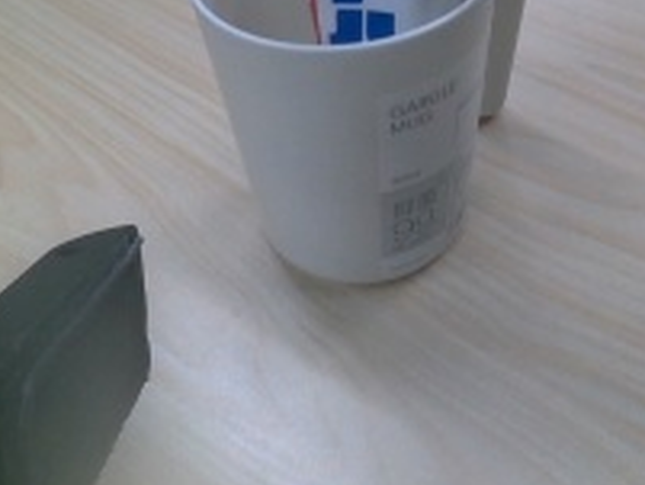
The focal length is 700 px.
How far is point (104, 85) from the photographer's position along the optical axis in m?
0.297

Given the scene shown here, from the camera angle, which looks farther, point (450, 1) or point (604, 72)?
point (604, 72)

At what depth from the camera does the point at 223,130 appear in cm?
27.3

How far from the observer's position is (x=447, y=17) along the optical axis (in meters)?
0.145

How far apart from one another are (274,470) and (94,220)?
11.4 centimetres

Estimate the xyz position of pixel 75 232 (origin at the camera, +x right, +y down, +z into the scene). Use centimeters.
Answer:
(-8.6, -0.4, 24.9)

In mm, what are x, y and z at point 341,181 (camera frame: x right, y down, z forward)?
(5, -16, 178)

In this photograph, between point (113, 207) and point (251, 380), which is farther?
point (113, 207)

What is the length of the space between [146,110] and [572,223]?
17.1cm

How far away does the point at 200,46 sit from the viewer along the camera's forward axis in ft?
1.005

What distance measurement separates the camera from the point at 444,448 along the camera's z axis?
190 mm

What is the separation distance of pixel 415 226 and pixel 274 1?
0.256ft

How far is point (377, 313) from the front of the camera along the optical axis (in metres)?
0.217

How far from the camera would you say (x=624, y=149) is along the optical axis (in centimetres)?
24.8

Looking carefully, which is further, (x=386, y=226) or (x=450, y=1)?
(x=386, y=226)

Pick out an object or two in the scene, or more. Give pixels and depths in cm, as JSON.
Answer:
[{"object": "white cup", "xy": [361, 104], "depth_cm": 15.5}]

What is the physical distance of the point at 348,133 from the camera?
0.163 meters

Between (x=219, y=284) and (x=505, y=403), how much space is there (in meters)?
0.097
